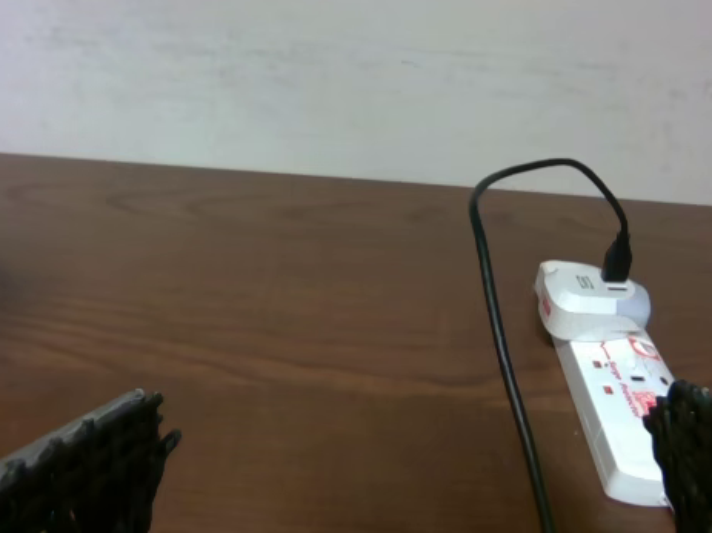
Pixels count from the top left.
**Question:** how far to the white adapter seen at x=594, y=311 from the fingertips
Options: 180 millimetres | 268 millimetres
**Answer:** 268 millimetres

